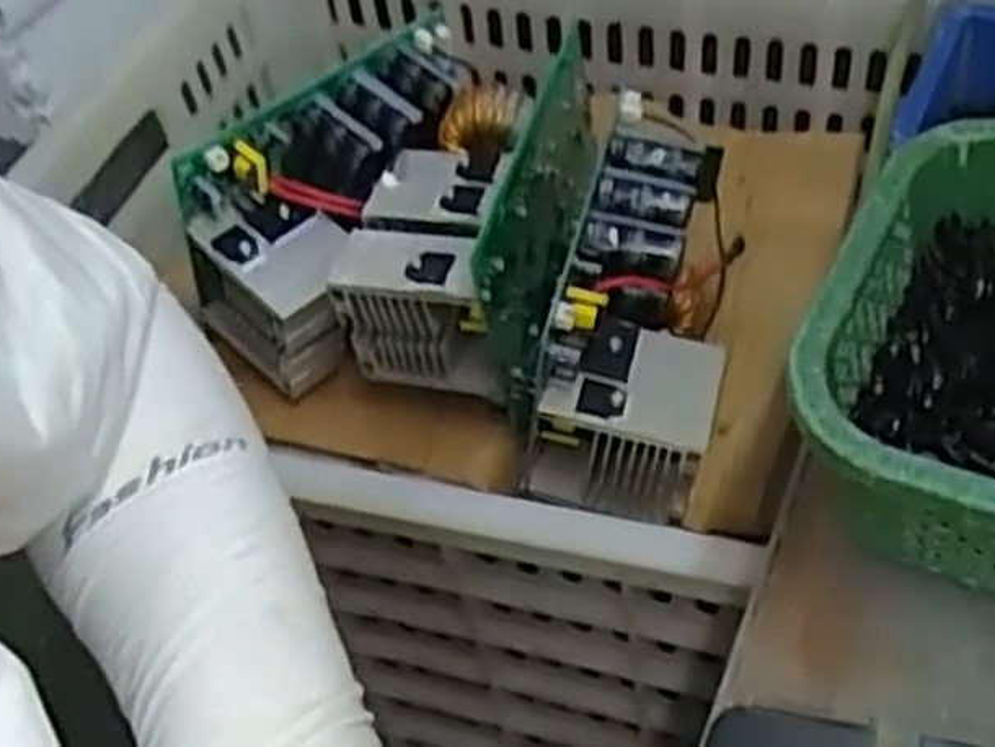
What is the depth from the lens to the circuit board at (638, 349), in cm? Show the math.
Opposite edges: (683, 125), (599, 512)
Actual span across the line of sight ≈ 17.4 cm
Span in the image = √((683 - 599)² + (512 - 125)²) = 396 px
Focal length ≈ 1230 px
Depth = focal length · actual span / span in the image = 1230 · 17.4 / 396 = 54.0 cm
